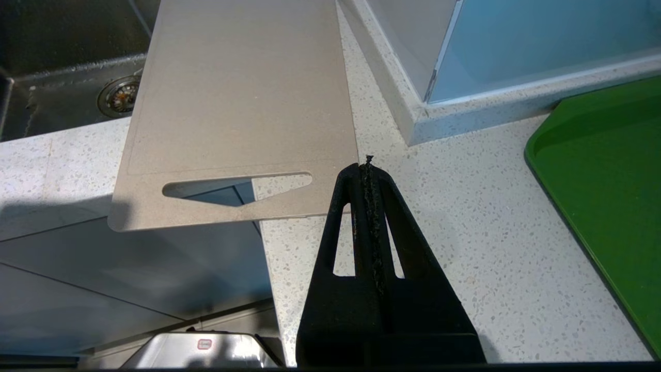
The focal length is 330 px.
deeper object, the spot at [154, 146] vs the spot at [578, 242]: the spot at [154, 146]
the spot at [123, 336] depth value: 39 inches
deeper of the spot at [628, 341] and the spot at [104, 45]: the spot at [104, 45]
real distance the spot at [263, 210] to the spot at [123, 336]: 38 inches
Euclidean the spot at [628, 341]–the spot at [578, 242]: 3 inches
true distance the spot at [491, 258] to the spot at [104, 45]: 32 inches
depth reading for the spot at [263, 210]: 13 inches
